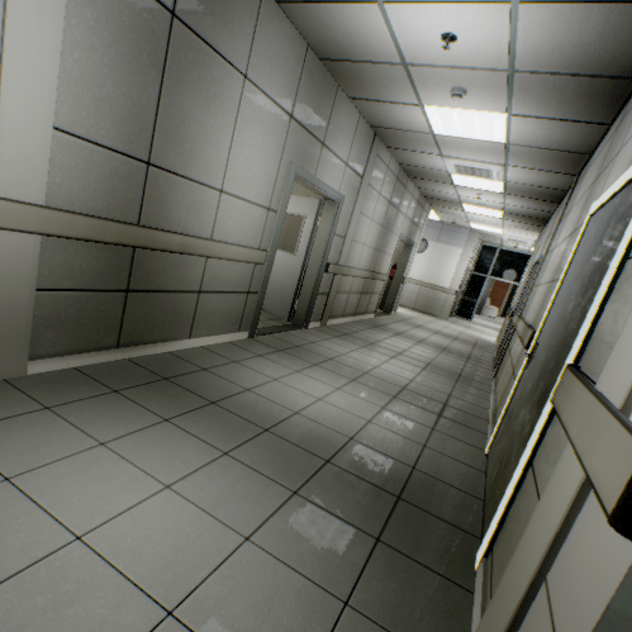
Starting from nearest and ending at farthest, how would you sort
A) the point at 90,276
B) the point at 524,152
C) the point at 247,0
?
the point at 90,276 < the point at 247,0 < the point at 524,152

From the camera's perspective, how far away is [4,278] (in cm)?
234

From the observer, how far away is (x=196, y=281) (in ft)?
13.1

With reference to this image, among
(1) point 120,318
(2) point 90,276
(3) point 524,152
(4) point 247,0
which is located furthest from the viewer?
(3) point 524,152

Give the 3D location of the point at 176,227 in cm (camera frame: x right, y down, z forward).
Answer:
(-123, -77, 354)

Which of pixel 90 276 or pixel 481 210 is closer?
pixel 90 276

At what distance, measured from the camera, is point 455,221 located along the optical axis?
13947mm

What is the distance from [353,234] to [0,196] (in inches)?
232

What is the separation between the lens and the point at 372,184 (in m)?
7.57

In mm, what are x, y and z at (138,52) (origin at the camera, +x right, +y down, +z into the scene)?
(-1200, -1757, 2777)

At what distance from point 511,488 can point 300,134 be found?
4293 mm

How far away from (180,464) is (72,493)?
57 cm

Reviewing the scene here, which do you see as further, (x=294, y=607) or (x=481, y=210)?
(x=481, y=210)

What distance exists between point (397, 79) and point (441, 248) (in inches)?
446

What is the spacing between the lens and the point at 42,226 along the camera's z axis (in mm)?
2438

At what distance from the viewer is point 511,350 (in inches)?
230

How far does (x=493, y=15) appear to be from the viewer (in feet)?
10.9

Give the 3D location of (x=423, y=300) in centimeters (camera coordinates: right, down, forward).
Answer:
(400, -51, 1576)

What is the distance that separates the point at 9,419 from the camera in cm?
210

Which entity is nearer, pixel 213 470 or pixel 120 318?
pixel 213 470

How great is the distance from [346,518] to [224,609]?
0.90 m

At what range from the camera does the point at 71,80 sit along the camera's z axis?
2.43m

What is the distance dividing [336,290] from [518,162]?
3388 millimetres
